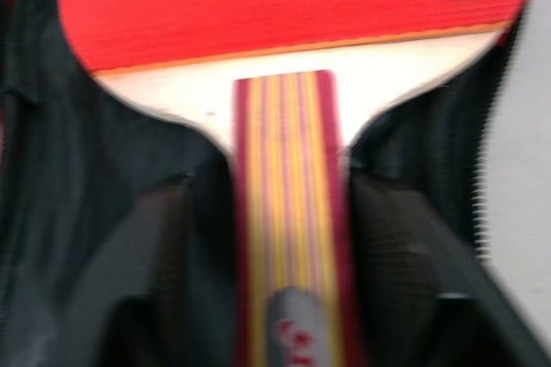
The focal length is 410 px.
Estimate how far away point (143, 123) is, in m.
0.122
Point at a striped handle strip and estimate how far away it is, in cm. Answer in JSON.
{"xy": [299, 342], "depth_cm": 7.5}
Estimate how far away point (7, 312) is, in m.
0.115
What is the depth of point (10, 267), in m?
0.121
